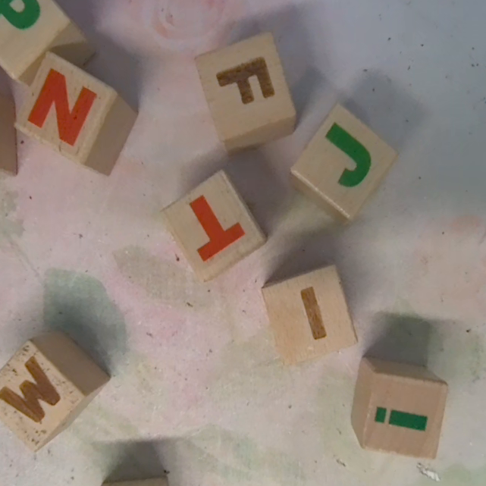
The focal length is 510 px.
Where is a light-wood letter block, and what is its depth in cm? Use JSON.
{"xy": [49, 380], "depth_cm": 19.5}
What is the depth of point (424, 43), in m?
0.215
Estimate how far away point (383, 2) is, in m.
0.214
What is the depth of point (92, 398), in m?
0.220
